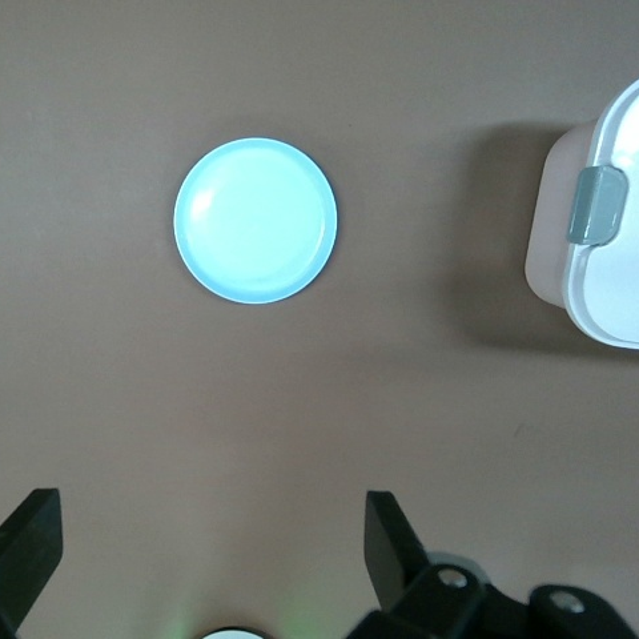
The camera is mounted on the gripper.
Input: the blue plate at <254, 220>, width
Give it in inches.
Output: approximately 7.4 in
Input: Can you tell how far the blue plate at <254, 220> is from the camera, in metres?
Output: approximately 0.597 m
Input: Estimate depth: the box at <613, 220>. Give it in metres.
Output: approximately 0.437 m
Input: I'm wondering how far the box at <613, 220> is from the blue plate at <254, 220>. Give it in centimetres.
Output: approximately 34.4 cm
